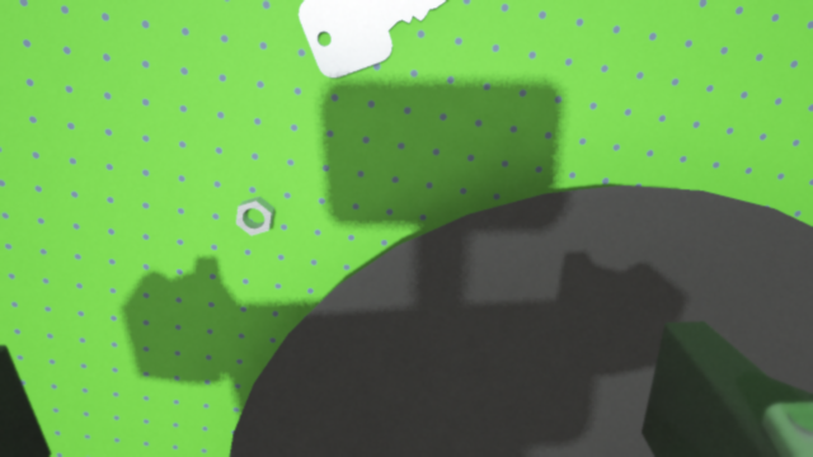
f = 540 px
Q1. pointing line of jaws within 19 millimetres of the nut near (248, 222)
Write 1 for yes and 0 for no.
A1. 0

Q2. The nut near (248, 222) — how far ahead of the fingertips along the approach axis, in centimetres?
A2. about 8.0 centimetres

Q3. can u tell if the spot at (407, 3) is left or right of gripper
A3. right

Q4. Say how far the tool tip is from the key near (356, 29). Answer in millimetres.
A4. about 96 millimetres

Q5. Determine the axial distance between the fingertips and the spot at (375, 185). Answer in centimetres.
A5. about 8.3 centimetres

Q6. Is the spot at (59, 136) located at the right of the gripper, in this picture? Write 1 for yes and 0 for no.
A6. 0

